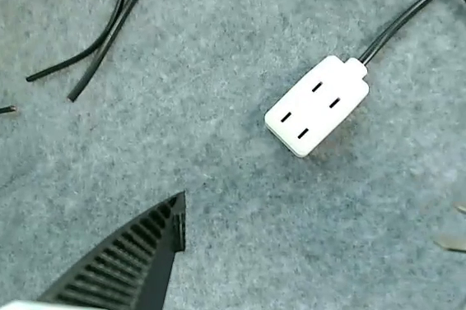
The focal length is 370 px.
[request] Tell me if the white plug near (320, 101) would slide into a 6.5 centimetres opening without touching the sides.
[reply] Yes
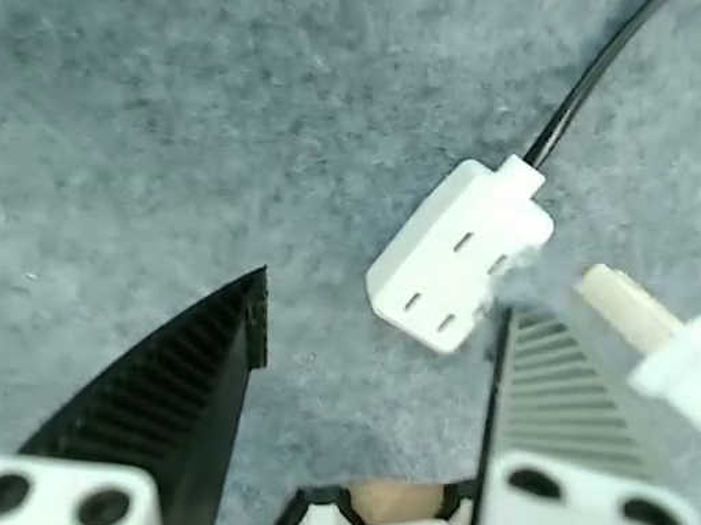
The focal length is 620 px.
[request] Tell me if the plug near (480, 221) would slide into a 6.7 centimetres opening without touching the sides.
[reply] Yes
